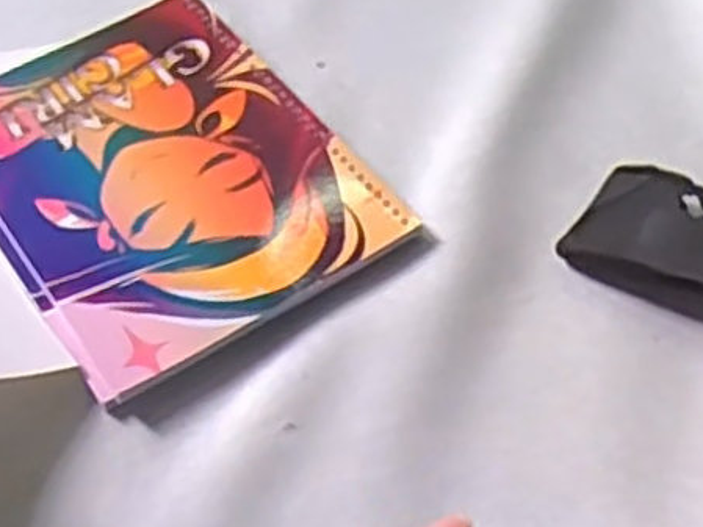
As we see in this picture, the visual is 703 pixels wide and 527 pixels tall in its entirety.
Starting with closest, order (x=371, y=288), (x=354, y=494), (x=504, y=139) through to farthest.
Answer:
(x=354, y=494) < (x=371, y=288) < (x=504, y=139)

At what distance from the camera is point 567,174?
45.0 cm

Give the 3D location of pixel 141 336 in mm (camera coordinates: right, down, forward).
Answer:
(-83, 29, 385)

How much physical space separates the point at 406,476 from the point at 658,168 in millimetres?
183

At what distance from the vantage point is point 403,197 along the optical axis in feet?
1.444

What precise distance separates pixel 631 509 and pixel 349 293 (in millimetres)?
137

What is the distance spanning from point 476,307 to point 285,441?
97mm

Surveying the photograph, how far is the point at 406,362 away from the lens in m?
0.387

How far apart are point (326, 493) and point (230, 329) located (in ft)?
0.256

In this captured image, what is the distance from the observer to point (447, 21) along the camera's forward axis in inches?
20.17

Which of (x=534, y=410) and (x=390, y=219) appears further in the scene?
(x=390, y=219)

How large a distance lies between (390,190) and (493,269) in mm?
61

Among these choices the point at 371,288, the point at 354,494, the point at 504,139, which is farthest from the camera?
the point at 504,139

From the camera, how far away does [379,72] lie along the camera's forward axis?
1.619 feet

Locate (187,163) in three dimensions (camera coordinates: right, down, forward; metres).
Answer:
(-0.074, -0.044, 0.442)

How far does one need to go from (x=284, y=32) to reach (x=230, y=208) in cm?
13.0

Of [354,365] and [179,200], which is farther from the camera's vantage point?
[179,200]

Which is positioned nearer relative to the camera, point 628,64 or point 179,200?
point 179,200

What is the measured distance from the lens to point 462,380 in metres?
0.383

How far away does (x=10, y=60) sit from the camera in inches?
20.14

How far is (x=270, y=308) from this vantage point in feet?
1.302

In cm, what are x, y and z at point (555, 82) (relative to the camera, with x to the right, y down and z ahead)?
(9.6, -8.6, 48.4)

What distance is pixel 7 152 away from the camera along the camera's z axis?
449 mm
